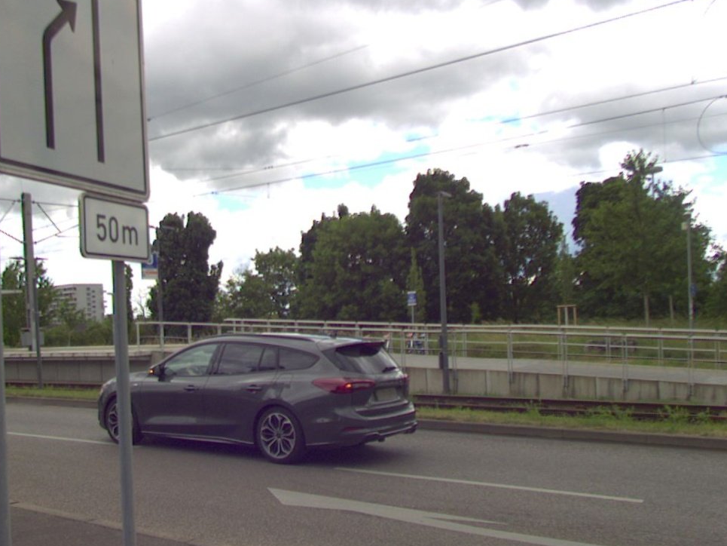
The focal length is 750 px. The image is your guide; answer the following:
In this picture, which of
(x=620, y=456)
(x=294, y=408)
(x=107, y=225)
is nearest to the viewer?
(x=107, y=225)

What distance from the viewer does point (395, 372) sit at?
7.82 m

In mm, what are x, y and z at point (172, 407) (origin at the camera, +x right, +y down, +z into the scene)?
(-2419, 1657, 9237)

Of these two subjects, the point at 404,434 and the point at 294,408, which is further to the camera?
the point at 294,408

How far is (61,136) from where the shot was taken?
361 cm

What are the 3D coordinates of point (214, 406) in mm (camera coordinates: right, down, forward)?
(-1793, 1550, 8812)

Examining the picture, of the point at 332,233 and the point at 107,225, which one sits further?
the point at 332,233

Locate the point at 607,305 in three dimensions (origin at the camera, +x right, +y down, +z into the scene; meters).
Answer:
(12.62, 1.78, 41.78)

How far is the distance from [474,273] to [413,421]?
3699cm

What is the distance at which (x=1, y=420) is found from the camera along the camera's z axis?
12645mm

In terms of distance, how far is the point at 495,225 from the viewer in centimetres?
4525

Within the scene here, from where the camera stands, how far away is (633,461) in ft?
28.0

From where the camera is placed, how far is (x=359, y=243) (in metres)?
43.9

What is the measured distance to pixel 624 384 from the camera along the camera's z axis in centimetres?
1650

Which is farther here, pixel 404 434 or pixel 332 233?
pixel 332 233

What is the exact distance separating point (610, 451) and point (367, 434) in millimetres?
3347

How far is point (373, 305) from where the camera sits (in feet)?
142

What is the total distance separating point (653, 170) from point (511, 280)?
1459 centimetres

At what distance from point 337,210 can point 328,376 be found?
43.9m

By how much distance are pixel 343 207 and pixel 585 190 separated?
49.5 ft

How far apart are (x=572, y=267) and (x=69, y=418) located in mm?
28433

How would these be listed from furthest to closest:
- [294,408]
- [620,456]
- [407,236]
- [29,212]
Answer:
[407,236], [29,212], [620,456], [294,408]

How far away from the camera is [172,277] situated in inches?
2214
